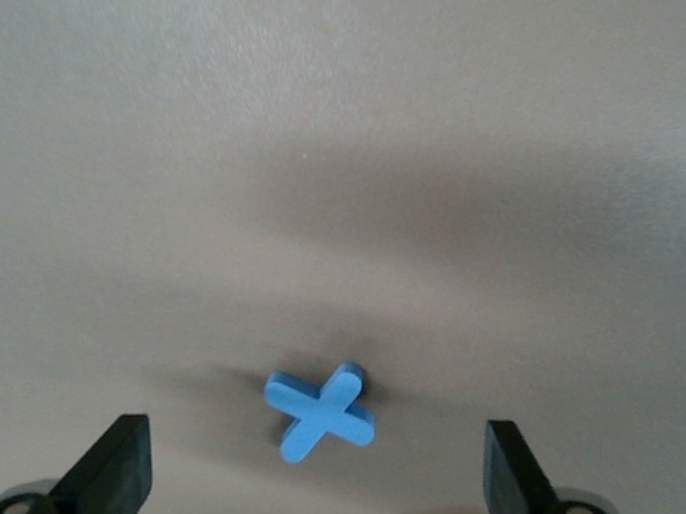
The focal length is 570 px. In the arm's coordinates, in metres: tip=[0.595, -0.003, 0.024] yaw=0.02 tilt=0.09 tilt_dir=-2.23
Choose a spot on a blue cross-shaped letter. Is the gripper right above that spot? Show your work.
Blue cross-shaped letter: pixel (322, 411)
Spot straight below the gripper: (326, 413)
Error right in the image ≈ -0.001 m
Error up in the image ≈ 0.000 m
Image right, in the arm's axes = (cos(yaw), sin(yaw)) = (cos(0.02), sin(0.02)) = (1.000, 0.020)
Image up, in the arm's axes = (-sin(yaw), cos(yaw)) = (-0.020, 1.000)
Move = error right × image right + error up × image up = -0.001 × (1.000, 0.020) + 0.000 × (-0.020, 1.000) = (-0.001, 0.000) m
Goal = tip + move = (0.595, -0.003) + (-0.001, 0.000) = (0.594, -0.003) m
Distance to move = √((-0.001)² + 0.000²) = 0.001 m
Lined up (within 0.02 m)? 0.001 < 0.02, so yes
